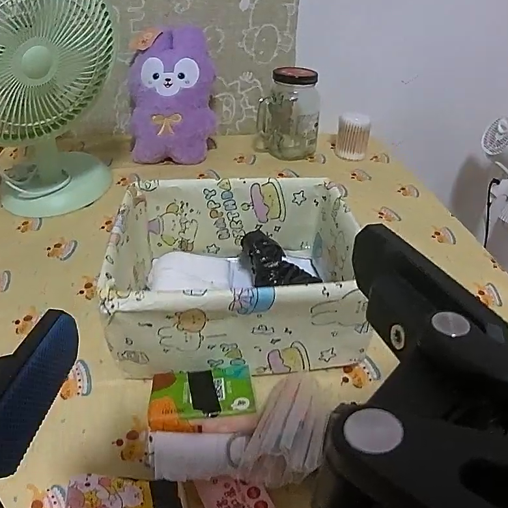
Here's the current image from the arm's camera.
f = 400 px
Q: Rotate the picture so its right edge becomes the top. Is the purple plush toy now above or below the green desk fan?
A: above
Q: On the horizontal interval spanning the centers of the purple plush toy and the green desk fan, which end, left or right, is the purple plush toy at?
A: right
Q: Would the lens need a longer focus distance for the purple plush toy than for the green desk fan?
A: yes
Q: Would the purple plush toy lead if the purple plush toy and the green desk fan got reeled in toward the camera together?
A: no
